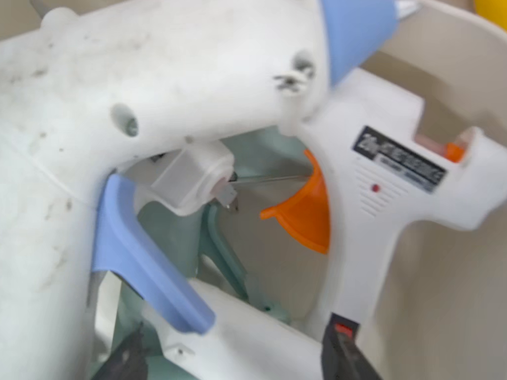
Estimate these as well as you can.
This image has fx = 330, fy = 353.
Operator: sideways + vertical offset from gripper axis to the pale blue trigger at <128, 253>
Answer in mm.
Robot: left: 33 mm, then up: 21 mm
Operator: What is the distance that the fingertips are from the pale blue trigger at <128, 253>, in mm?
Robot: 41 mm
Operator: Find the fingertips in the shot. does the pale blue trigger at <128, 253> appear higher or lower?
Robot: higher
